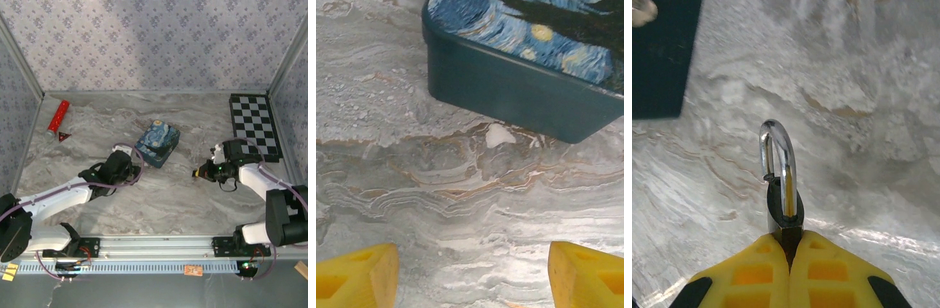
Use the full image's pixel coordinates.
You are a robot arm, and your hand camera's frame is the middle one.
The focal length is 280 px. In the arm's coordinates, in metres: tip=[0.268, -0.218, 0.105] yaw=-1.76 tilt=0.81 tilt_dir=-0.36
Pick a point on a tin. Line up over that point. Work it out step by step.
Tin: at (537, 95)
Going straight down, the gripper lands at: (443, 253)
Gap right in the picture: about 0.045 m
Gap up in the picture: about 0.085 m
Picture right, in the arm's axes = (cos(yaw), sin(yaw)) = (cos(-1.76), sin(-1.76)) = (-0.188, -0.982)
Picture up, in the arm's axes = (-sin(yaw), cos(yaw)) = (0.982, -0.188)
Move = gap right * picture right + gap up * picture up = 0.045 * (-0.188, -0.982) + 0.085 * (0.982, -0.188) = (0.075, -0.060) m
Target = tip + move = (0.268, -0.218) + (0.075, -0.060) = (0.343, -0.278) m
Distance to move = sqrt(0.075^2 + (-0.060)^2) = 0.096 m
Lined up before moving (within 0.02 m)? 0.096 >= 0.02, so no
